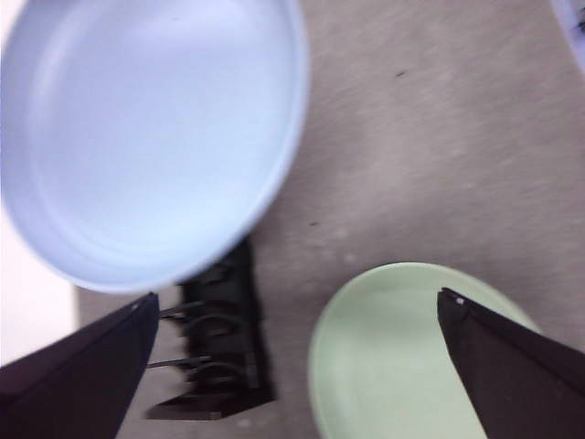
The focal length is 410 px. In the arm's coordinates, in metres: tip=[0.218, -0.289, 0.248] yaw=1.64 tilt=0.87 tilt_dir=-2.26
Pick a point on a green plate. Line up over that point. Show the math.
Green plate: pixel (411, 358)
Spot straight below the gripper: (499, 301)
Error right in the picture ≈ -0.076 m
Error up in the picture ≈ -0.045 m
Picture right, in the arm's axes = (cos(yaw), sin(yaw)) = (cos(1.64), sin(1.64)) = (-0.069, 0.998)
Picture up, in the arm's axes = (-sin(yaw), cos(yaw)) = (-0.998, -0.069)
Move = error right · picture right + error up · picture up = -0.076 · (-0.069, 0.998) + (-0.045) · (-0.998, -0.069) = (0.050, -0.073) m
New position = tip + move = (0.218, -0.289) + (0.050, -0.073) = (0.268, -0.362) m
Length of the move = √(0.050² + (-0.073)²) = 0.088 m
Lined up before moving (within 0.02 m)? 0.088 ≥ 0.02, so no
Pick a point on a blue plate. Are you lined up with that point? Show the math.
Blue plate: pixel (151, 137)
Spot straight below the gripper: (499, 301)
Error right in the picture ≈ -0.143 m
Error up in the picture ≈ 0.103 m
Picture right, in the arm's axes = (cos(yaw), sin(yaw)) = (cos(1.64), sin(1.64)) = (-0.069, 0.998)
Picture up, in the arm's axes = (-sin(yaw), cos(yaw)) = (-0.998, -0.069)
Move = error right · picture right + error up · picture up = -0.143 · (-0.069, 0.998) + 0.103 · (-0.998, -0.069) = (-0.093, -0.150) m
New position = tip + move = (0.218, -0.289) + (-0.093, -0.150) = (0.125, -0.439) m
Length of the move = √((-0.093)² + (-0.150)²) = 0.176 m
Lined up (within 0.02 m)? 0.176 ≥ 0.02, so no
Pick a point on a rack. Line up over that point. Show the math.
Rack: pixel (220, 347)
Spot straight below the gripper: (499, 301)
Error right in the picture ≈ -0.285 m
Error up in the picture ≈ -0.047 m
Picture right, in the arm's axes = (cos(yaw), sin(yaw)) = (cos(1.64), sin(1.64)) = (-0.069, 0.998)
Picture up, in the arm's axes = (-sin(yaw), cos(yaw)) = (-0.998, -0.069)
Move = error right · picture right + error up · picture up = -0.285 · (-0.069, 0.998) + (-0.047) · (-0.998, -0.069) = (0.067, -0.281) m
New position = tip + move = (0.218, -0.289) + (0.067, -0.281) = (0.285, -0.570) m
Length of the move = √(0.067² + (-0.281)²) = 0.289 m
Lined up before moving (within 0.02 m)? 0.289 ≥ 0.02, so no
